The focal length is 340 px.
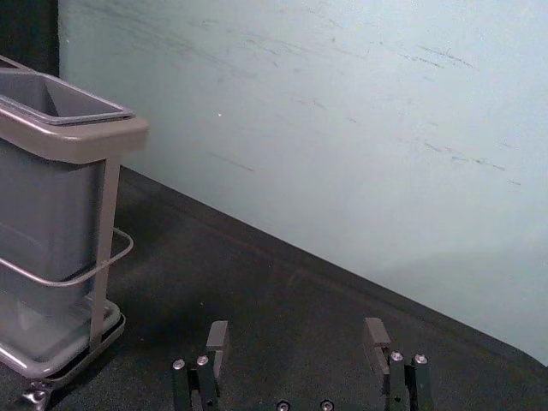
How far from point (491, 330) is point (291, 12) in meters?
0.74

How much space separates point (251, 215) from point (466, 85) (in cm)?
49.1

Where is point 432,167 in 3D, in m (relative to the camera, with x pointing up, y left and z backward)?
(0.072, -0.294, -0.619)

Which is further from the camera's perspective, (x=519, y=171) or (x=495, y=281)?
(x=495, y=281)

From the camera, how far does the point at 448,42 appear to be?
547mm

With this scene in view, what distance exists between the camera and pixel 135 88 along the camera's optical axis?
0.77 metres

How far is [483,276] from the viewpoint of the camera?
656mm

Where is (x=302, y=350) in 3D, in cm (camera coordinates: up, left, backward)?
(-12.3, -2.5, -28.7)

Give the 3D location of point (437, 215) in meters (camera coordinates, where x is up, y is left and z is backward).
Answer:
(-0.017, -0.316, -0.645)

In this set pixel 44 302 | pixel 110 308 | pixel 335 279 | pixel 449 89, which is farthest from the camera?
pixel 449 89

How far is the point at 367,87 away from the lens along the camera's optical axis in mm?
610

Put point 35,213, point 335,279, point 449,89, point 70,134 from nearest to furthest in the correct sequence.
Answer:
point 70,134, point 35,213, point 335,279, point 449,89

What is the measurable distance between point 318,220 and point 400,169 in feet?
0.65

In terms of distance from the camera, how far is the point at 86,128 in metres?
0.15

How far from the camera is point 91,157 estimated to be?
0.15 metres

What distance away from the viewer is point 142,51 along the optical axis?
728 millimetres

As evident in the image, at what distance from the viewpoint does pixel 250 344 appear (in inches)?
10.90

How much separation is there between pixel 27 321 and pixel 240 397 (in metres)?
0.15

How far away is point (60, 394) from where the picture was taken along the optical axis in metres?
0.20

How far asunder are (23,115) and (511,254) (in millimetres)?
745

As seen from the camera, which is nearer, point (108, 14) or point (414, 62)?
point (414, 62)

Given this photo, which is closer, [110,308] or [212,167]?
[110,308]

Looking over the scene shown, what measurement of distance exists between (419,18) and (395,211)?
34.2 cm
